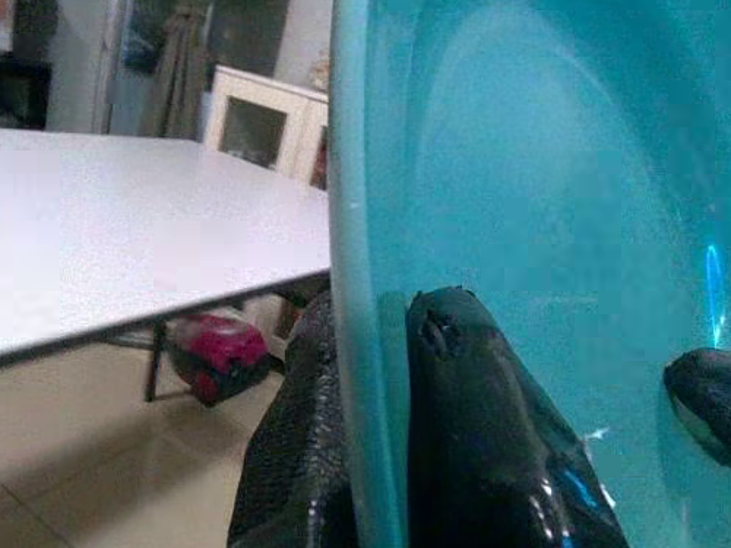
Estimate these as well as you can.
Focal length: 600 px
Input: Of point [502, 252] and point [645, 374], which has the smaller depth?
Output: point [502, 252]
Input: Estimate the distance between the camera and point [437, 285]. Use cm.
Output: about 10.2 centimetres
Input: how far away is point [475, 398] from the camera in this shot
Use cm.
Output: about 6.5 centimetres
Input: Please tell me whether point [703, 215] or point [317, 420] is farther from the camera.
Output: point [703, 215]
Input: Point [712, 379] is how far from the camera (cm)?
Output: about 14.9 centimetres
